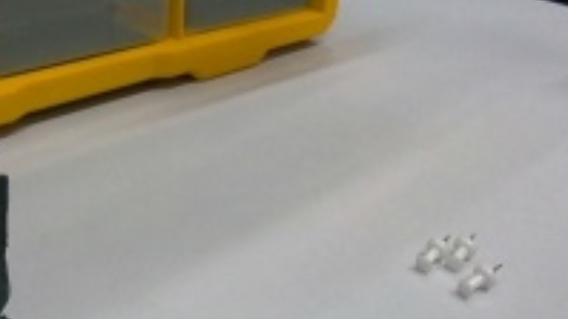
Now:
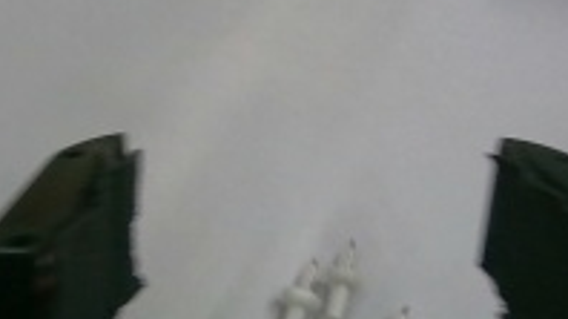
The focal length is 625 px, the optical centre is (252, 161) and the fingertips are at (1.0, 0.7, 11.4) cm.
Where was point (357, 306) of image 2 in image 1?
[472, 258]
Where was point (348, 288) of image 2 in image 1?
[467, 248]
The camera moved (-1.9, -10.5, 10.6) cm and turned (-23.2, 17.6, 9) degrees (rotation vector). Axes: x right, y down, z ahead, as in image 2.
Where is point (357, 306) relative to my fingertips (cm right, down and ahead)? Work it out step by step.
Match in image 1: (472, 258)
Lens distortion: small
Corrected for the turn = (472, 258) rotated by (23.2, -17.6, -9) degrees = (265, -19)
Disparity in y = -19 - 306 = -325 px
Pixels from centre = -19 - 161 = -180 px
Depth = (focal length · move down - pixels from centre · move ahead) / disparity = (625 · (-10.5) - (-180) · 10.6) / (-325) = (-6562.5 - (-1908)) / (-325) = -4654.5 / (-325) = 14.3 cm
Right of the camera = (x - centre x) · depth / focal length = (357 - 252) · 14.3 / 625 = 2.4 cm
Down from the camera = (y - centre y) · depth / focal length = (306 - 161) · 14.3 / 625 = 3.3 cm
Offset = (right, down, depth) - fingertips = (2.4, 3.3, 14.3) - (1.0, 0.7, 11.4) = (1.4, 2.6, 2.9) cm
Between the fingers? no
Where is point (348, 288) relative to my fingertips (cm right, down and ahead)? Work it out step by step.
Match in image 1: (467, 248)
Lens distortion: small
Corrected for the turn = (467, 248) rotated by (23.2, -17.6, -9) degrees = (260, -28)
Disparity in y = -28 - 288 = -316 px
Pixels from centre = -28 - 161 = -189 px
Depth = (focal length · move down - pixels from centre · move ahead) / disparity = (625 · (-10.5) - (-189) · 10.6) / (-316) = (-6562.5 - (-2003.4)) / (-316) = -4559.1 / (-316) = 14.4 cm
Right of the camera = (x - centre x) · depth / focal length = (348 - 252) · 14.4 / 625 = 2.2 cm
Down from the camera = (y - centre y) · depth / focal length = (288 - 161) · 14.4 / 625 = 2.9 cm
Offset = (right, down, depth) - fingertips = (2.2, 2.9, 14.4) - (1.0, 0.7, 11.4) = (1.2, 2.2, 3.0) cm
Between the fingers? no
